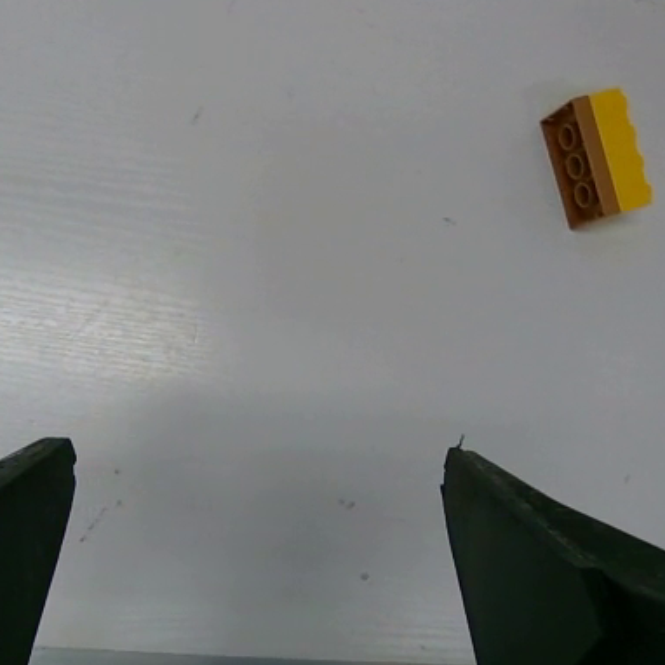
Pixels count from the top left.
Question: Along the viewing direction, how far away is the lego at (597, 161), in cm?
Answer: 35.0 centimetres.

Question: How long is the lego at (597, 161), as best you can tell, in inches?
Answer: 2.5 inches.

